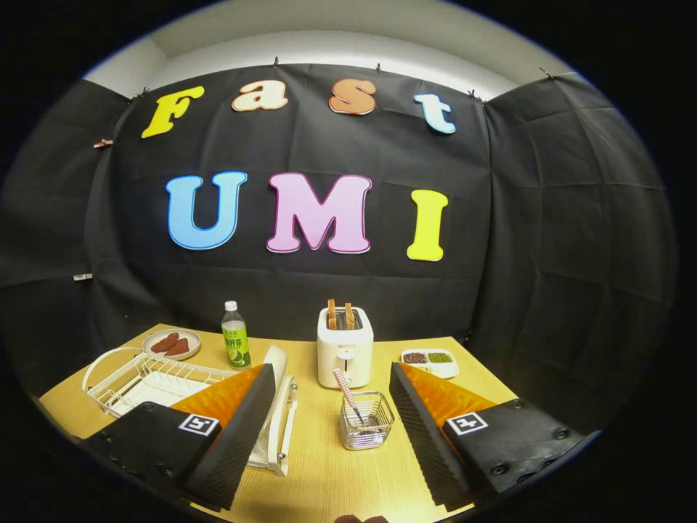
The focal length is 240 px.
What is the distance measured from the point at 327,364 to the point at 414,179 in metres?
0.736

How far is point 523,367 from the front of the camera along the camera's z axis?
26.21 inches

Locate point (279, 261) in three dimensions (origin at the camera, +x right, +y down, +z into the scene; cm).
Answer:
(-22.5, 0.0, 76.0)

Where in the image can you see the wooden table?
[317, 479]

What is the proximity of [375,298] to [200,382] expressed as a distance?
640 millimetres

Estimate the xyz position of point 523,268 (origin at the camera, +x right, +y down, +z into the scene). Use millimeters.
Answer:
(687, 21, 744)

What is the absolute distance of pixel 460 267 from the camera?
878 mm

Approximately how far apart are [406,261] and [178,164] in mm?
951

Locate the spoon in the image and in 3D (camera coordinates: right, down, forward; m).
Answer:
[348,396], at (0.002, 0.250, 0.326)

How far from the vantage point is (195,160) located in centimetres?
65.4

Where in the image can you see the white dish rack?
(149,378)

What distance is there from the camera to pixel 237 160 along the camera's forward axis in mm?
686

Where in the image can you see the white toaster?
[344, 356]

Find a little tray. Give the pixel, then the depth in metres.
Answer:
(430, 361), 0.568 metres

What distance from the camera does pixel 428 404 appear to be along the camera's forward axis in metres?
0.084

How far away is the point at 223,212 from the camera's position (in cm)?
70.3

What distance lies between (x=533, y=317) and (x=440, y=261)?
0.468 m

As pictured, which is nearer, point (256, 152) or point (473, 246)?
point (256, 152)

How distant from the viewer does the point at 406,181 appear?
791 millimetres

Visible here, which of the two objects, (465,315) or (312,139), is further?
(465,315)

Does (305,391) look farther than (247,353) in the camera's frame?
No

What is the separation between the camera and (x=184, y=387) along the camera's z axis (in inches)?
14.49

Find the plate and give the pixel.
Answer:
[277, 367]
